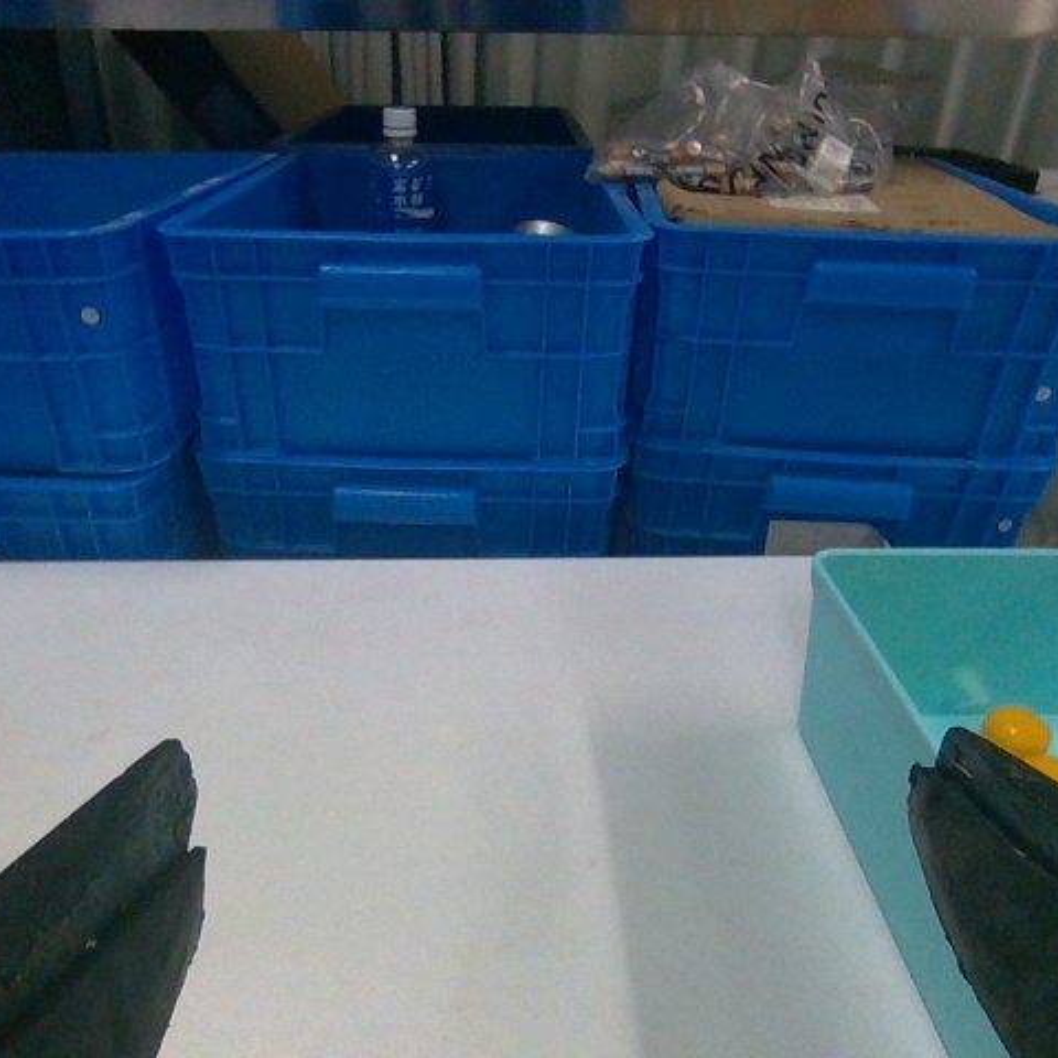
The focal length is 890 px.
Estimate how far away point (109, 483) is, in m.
0.600
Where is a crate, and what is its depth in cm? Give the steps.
Position in the image: (470, 340)
Endpoints: (188, 306), (631, 306)
Size in pixels = 631 - 188 = 443 px
True size: about 29.2 cm
Distance from the camera = focal length * true size / size in pixels = 890 * 29.2 / 443 = 58.7 cm
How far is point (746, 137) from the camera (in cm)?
75.6
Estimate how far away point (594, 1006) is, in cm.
33.6
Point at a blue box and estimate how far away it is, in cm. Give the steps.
Position in the image: (351, 508)
Endpoints: (215, 501), (612, 511)
Size in pixels = sqrt((612 - 215)^2 + (511 - 501)^2) = 397 px
True size: about 29.5 cm
Distance from the camera = focal length * true size / size in pixels = 890 * 29.5 / 397 = 66.1 cm
